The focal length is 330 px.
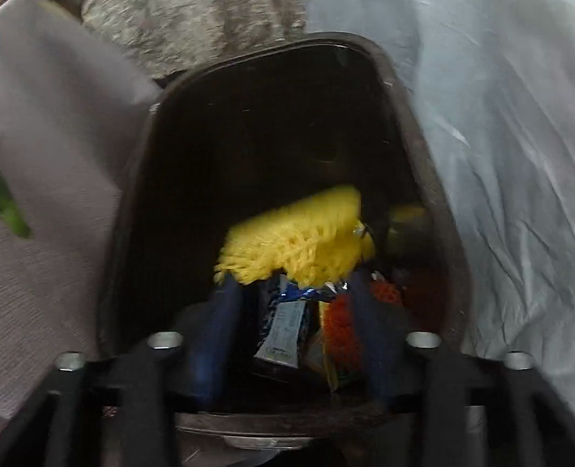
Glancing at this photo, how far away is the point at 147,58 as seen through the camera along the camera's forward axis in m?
0.655

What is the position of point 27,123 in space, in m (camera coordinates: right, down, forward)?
(-0.168, -0.064, 0.155)

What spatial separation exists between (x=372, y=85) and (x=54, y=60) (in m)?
0.272

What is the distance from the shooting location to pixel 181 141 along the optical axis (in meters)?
0.297

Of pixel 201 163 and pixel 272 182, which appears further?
pixel 272 182

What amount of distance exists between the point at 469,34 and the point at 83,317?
31.6cm

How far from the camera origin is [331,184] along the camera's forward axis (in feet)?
1.308

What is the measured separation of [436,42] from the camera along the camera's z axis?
211 millimetres

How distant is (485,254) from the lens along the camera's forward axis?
246 mm

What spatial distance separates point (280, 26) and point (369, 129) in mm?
560

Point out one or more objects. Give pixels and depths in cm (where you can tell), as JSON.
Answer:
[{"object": "bin", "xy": [396, 88], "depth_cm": 19.8}, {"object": "yellow foam net", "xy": [293, 234]}]

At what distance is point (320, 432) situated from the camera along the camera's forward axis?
114 millimetres

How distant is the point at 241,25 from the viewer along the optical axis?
0.642m

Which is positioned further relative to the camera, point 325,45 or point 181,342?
point 325,45

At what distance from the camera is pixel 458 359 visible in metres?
0.069

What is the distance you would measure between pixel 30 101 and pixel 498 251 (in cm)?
36.3

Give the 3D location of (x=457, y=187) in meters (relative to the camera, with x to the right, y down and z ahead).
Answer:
(0.153, -0.038, 0.267)
